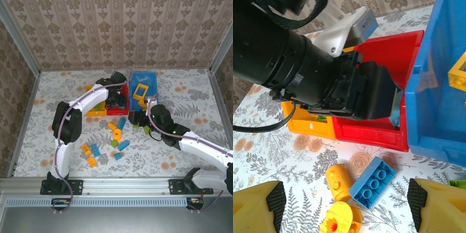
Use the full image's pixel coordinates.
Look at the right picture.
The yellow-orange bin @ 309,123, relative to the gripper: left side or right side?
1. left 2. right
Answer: 1. left
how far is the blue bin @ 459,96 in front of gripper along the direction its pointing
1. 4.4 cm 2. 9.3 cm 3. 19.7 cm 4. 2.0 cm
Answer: 3. 19.7 cm
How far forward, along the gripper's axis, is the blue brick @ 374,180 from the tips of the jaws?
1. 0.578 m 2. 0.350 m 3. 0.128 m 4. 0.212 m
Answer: 3. 0.128 m
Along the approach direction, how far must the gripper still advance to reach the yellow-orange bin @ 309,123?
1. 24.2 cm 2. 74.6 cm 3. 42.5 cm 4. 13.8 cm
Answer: 1. 24.2 cm
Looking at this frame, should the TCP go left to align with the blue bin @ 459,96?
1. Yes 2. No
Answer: 2. No
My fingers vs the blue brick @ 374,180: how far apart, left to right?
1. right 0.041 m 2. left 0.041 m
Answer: 1. right 0.041 m
